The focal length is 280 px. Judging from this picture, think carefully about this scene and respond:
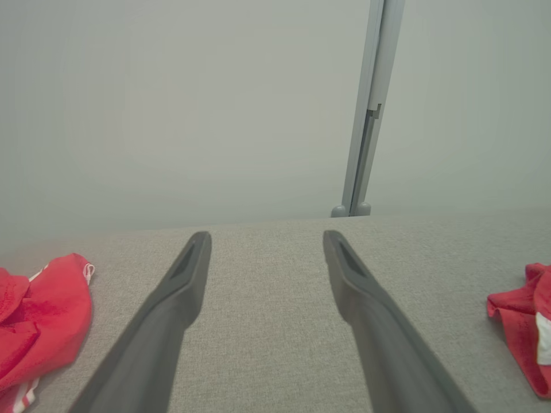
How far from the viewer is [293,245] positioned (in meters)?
0.390

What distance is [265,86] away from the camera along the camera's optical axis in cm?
61.8

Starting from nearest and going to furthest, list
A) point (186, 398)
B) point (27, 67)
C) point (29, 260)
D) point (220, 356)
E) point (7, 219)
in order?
1. point (186, 398)
2. point (220, 356)
3. point (29, 260)
4. point (27, 67)
5. point (7, 219)

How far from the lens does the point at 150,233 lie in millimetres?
432

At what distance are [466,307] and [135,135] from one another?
2.158ft

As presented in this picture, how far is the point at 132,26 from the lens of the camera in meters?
0.530

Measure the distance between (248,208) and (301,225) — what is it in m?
0.314

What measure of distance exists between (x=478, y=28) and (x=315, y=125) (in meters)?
0.420

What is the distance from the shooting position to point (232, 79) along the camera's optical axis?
60.1 centimetres

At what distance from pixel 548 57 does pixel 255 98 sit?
73.1cm

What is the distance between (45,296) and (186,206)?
455mm

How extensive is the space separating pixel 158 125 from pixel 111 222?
27.8 centimetres

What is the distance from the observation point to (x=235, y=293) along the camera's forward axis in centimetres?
30.1

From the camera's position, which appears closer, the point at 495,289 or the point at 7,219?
the point at 495,289

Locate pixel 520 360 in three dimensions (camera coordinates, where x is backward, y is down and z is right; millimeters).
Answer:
(-226, 131, 208)

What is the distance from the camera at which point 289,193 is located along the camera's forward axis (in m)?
0.746

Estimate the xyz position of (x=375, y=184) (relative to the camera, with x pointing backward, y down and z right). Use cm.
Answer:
(-78.7, -6.1, 27.8)

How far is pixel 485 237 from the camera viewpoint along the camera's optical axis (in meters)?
0.412

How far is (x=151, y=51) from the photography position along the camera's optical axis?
554 mm

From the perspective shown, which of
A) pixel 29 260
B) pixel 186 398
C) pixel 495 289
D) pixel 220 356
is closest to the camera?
pixel 186 398

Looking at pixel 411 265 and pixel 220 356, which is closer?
pixel 220 356

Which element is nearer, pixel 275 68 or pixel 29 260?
pixel 29 260

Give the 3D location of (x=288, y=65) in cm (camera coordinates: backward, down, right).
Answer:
(-60.8, -30.0, 2.9)
